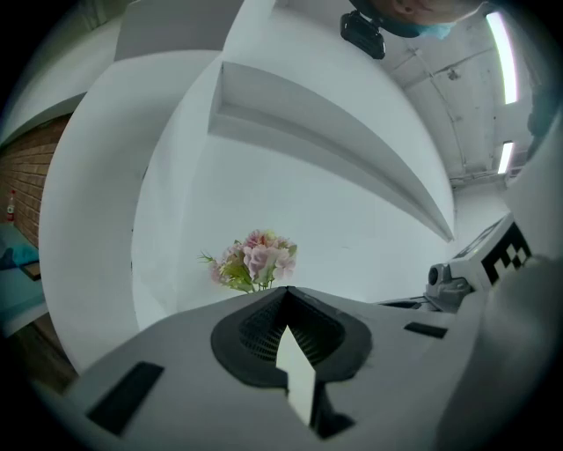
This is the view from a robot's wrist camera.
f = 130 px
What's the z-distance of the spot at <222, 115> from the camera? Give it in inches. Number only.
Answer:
13.0
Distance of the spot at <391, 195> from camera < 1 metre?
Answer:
Yes.
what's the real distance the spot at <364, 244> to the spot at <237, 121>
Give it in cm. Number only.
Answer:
67.7
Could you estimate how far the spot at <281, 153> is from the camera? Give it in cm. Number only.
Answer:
39.5
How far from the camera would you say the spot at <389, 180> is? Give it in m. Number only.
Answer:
0.569
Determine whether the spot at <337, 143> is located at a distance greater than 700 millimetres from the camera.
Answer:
No.
